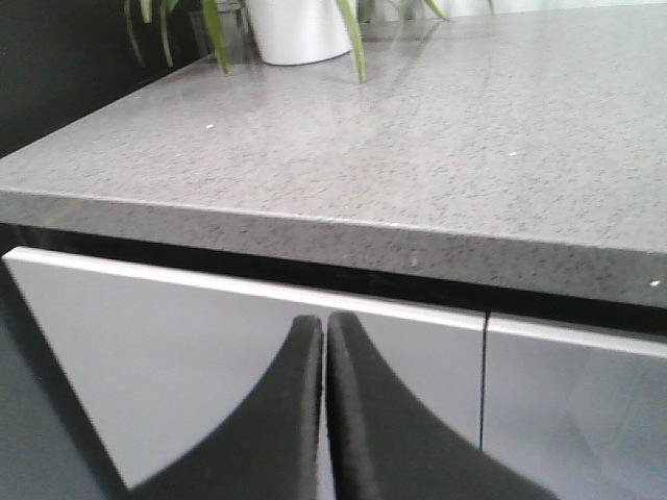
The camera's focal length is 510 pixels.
Q1. How much more remote from the camera is pixel (48, 353) than pixel (145, 286)?
A1. 221 mm

Q2. What's the camera's distance to pixel (632, 245)?
A2. 279 mm

Q3. What's the 3D distance pixel (632, 245) to pixel (145, 286)?
A3. 370 mm

Q4. Tell me how far into the scene pixel (238, 324) sits, measured from the camera.
A4. 432 mm

Q5. I need to know which is nearer the camera, pixel (632, 231) or pixel (435, 169).
A5. pixel (632, 231)

